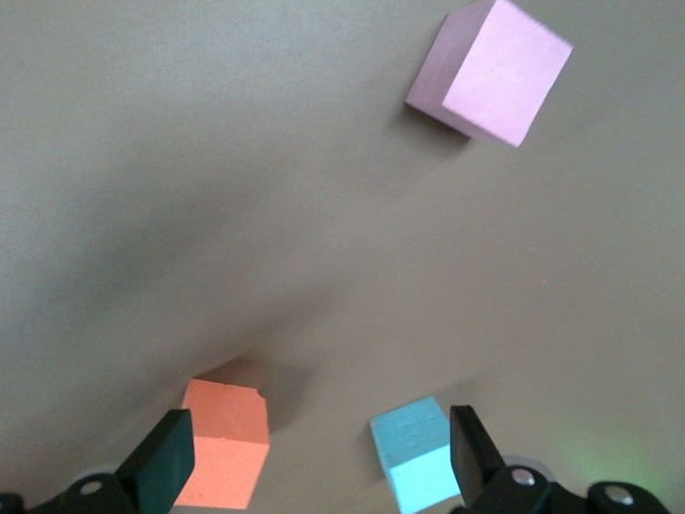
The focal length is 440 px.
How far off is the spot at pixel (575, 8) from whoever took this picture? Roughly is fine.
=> 30 centimeters
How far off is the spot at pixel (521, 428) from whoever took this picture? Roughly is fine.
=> 44 centimeters
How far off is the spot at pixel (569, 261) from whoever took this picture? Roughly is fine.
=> 38 centimeters
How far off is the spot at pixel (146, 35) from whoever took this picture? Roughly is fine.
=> 25 centimeters
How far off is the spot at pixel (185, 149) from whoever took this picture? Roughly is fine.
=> 28 centimeters
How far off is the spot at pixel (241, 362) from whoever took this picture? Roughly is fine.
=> 34 centimeters
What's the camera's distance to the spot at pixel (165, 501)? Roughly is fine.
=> 13 centimeters
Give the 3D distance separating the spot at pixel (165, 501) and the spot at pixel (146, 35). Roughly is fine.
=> 24 centimeters
